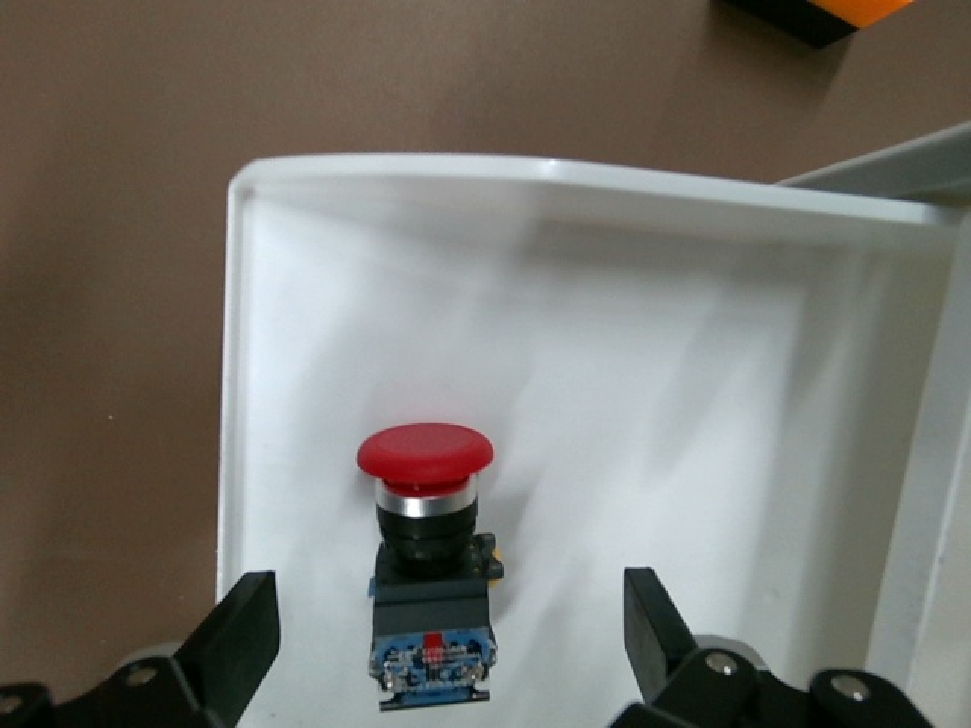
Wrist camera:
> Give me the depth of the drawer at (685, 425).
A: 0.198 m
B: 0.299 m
A: 0.198 m
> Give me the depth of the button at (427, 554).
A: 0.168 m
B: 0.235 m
A: 0.168 m
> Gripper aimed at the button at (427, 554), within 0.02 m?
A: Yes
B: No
A: Yes
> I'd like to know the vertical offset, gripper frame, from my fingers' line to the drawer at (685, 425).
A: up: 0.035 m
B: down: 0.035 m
A: up: 0.035 m
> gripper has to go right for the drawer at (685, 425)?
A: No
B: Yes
B: Yes
